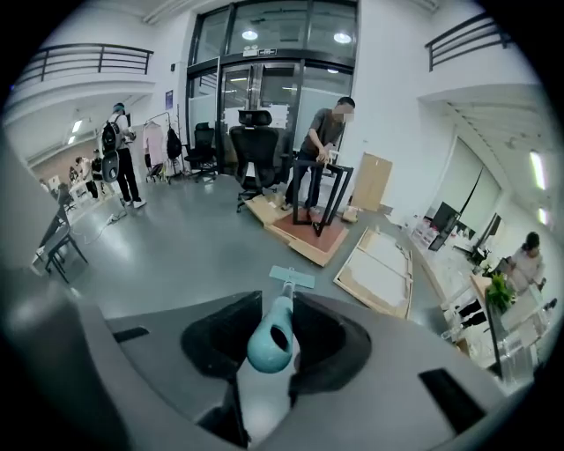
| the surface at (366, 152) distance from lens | 1.8m |
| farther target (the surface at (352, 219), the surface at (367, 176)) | the surface at (367, 176) |
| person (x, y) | (322, 142) |
